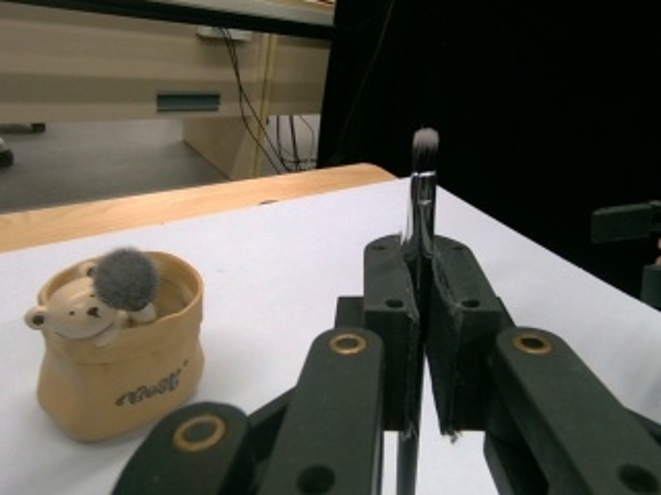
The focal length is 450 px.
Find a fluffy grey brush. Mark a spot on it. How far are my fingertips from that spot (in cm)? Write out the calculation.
Where the fingertips would meet: at (406, 276), depth ≈ 11.4 cm
Fluffy grey brush: at (124, 271), depth ≈ 17.0 cm
Forward = object depth − fingertip depth = 17.0 − 11.4 = 5.6 cm
Right of the fingertips ≈ -10.2 cm
Down from the fingertips ≈ 0.2 cm
Straight-line distance = √(forward² + right² + down²) = √(5.6² + (-10.2)² + 0.2²) = 11.6 cm
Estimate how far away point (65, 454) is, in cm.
23.3
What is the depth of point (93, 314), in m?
0.195
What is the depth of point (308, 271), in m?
0.421
